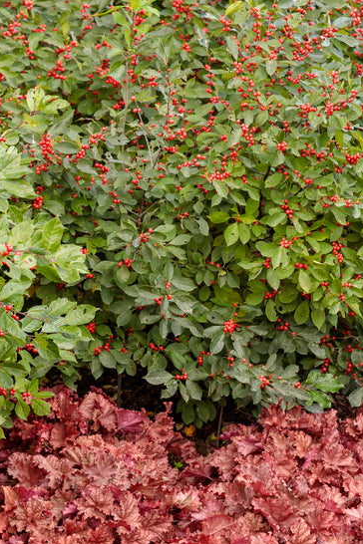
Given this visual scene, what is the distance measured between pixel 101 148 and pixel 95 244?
19.6 inches

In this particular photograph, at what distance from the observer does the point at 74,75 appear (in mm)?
3326

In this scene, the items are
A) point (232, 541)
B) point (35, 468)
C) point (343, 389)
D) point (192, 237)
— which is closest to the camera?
point (232, 541)

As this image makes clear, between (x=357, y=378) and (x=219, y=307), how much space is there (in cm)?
78

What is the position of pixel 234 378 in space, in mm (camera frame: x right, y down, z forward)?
(229, 455, 3103)

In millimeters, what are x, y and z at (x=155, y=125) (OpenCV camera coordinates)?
(-109, -611, 3025)

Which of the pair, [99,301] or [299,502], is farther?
[99,301]

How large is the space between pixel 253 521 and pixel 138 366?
165cm

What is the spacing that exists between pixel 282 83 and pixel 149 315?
1151 millimetres

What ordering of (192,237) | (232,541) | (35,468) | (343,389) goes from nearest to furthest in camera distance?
(232,541) → (35,468) → (192,237) → (343,389)

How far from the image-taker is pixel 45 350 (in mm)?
2520

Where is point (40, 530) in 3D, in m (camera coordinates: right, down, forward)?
(-0.45, 0.83, 2.35)

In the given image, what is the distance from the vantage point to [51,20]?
143 inches

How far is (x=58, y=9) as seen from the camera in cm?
359

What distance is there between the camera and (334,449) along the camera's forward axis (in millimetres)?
2709

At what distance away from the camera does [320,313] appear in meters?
3.13

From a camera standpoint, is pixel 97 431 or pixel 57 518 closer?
pixel 57 518

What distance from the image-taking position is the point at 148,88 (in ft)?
10.6

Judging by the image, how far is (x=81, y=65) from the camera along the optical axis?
3.30 meters

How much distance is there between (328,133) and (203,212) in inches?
24.8

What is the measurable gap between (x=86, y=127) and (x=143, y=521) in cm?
169

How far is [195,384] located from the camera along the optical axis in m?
3.17

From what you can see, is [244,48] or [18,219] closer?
[18,219]
